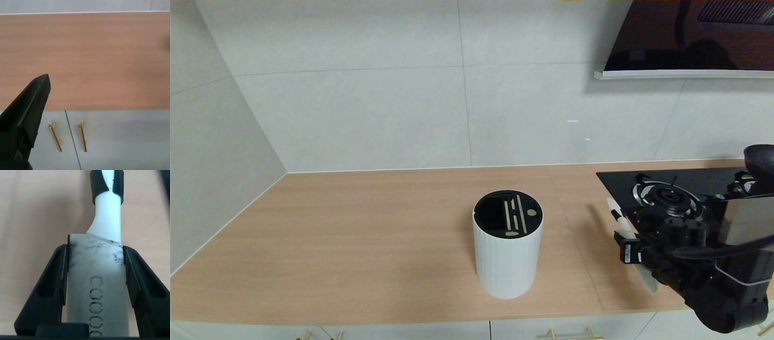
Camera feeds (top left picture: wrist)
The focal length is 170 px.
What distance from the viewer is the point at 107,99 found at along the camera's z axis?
1.352 feet

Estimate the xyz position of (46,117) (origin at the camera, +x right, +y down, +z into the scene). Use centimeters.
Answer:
(-9.6, 8.2, 44.0)

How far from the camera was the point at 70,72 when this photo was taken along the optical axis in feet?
1.634

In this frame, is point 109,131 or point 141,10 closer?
point 109,131

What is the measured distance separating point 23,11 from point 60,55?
462 mm

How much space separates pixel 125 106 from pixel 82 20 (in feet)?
1.747

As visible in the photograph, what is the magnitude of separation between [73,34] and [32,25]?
0.697ft

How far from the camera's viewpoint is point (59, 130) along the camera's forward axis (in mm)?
496

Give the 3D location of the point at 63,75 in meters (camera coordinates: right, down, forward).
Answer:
(-0.058, -0.027, 0.490)

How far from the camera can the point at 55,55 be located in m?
0.574

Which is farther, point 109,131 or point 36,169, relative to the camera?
point 36,169

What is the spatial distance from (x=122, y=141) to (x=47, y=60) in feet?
1.161

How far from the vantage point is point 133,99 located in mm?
404

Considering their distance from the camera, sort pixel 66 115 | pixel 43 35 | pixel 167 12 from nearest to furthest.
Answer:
1. pixel 66 115
2. pixel 43 35
3. pixel 167 12

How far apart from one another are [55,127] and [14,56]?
0.278 metres

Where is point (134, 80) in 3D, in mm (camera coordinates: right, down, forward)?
(134, -12, 453)

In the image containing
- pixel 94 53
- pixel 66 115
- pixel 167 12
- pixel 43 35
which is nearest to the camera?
pixel 66 115

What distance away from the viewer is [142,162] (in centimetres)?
69.0

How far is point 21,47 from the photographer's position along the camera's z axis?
62.3 centimetres

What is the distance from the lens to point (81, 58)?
0.552 m

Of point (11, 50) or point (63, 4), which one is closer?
point (11, 50)

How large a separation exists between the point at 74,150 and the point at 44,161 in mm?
161

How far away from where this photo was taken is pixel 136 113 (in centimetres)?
40.8
